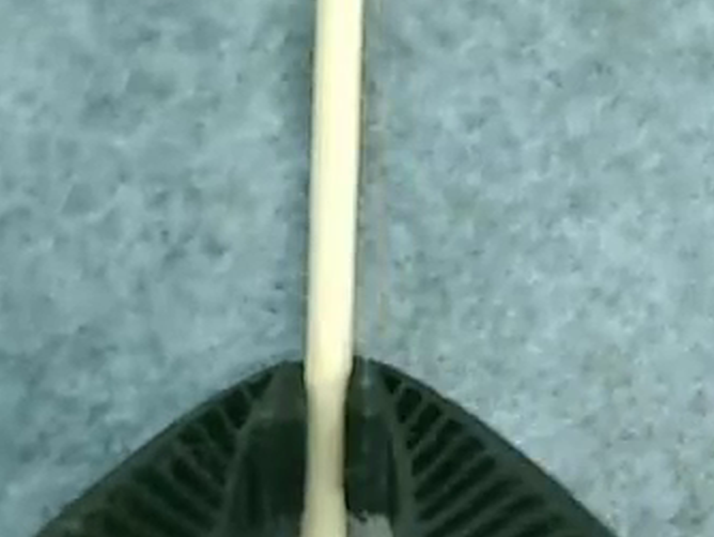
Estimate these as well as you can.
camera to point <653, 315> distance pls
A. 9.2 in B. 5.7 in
B

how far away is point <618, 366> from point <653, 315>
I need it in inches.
0.4 in

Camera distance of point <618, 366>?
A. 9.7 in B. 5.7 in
B

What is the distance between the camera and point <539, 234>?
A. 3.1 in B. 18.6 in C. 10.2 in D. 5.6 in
D

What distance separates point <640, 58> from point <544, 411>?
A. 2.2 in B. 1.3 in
A

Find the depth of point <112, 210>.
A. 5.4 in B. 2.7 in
A

